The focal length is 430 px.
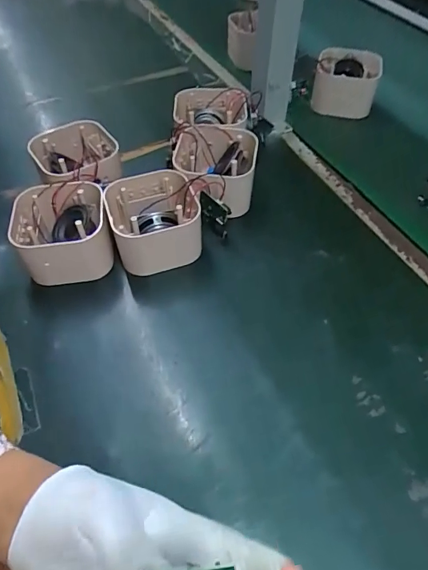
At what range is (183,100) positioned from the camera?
1.816ft

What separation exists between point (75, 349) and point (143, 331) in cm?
6.4

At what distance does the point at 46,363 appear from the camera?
0.386 m

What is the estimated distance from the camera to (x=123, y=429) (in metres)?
0.349

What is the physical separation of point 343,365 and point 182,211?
212 mm

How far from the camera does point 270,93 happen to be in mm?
566

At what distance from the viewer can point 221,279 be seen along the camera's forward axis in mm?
450

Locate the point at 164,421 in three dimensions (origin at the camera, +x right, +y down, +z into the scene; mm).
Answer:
(-41, 113, 354)

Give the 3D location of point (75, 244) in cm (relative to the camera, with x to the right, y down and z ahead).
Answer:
(-12.9, -3.8, 40.2)

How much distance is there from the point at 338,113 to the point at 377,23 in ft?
1.230

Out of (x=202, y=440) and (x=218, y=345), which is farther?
(x=218, y=345)

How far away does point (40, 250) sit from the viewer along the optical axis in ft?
1.318

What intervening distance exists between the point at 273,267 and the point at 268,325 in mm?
72

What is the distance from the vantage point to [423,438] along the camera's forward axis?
34.3cm

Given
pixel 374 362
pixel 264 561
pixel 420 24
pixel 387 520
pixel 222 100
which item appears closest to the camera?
pixel 264 561

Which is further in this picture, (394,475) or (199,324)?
(199,324)

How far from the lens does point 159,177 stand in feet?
1.518

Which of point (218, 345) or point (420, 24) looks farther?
point (420, 24)

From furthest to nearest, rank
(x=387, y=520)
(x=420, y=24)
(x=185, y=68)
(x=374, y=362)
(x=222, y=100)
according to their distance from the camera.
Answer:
(x=420, y=24) → (x=185, y=68) → (x=222, y=100) → (x=374, y=362) → (x=387, y=520)

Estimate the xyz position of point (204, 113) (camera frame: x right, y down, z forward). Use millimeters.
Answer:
(-11, -209, 530)

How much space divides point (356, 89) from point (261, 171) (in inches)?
8.25

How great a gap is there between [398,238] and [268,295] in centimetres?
16.9

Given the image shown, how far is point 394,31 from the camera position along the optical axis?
0.878 meters
